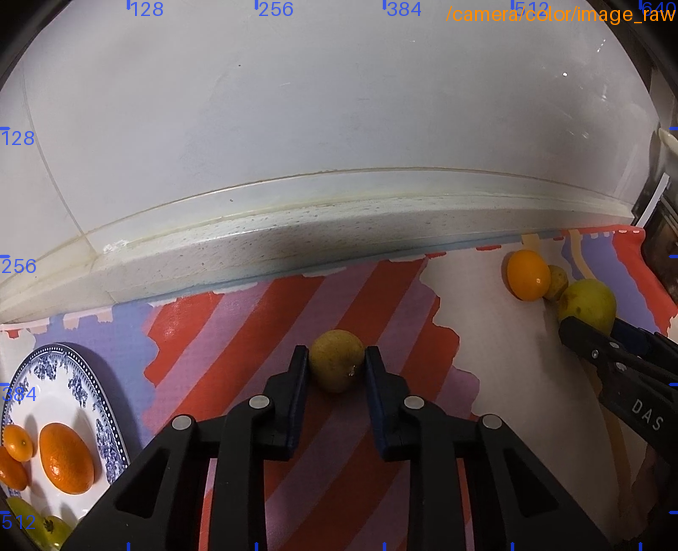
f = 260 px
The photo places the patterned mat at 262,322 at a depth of 0.136 m.
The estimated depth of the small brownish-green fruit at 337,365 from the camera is 0.104 m.
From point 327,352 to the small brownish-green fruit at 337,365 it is 0.007 m.
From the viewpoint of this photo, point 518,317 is 0.143 m away.
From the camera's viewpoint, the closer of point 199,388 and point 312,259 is point 199,388.
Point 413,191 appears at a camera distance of 0.140 m.
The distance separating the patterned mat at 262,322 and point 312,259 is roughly 0.045 m.
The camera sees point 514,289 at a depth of 0.148 m.
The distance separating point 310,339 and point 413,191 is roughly 0.102 m.
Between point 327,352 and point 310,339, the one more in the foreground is point 327,352.
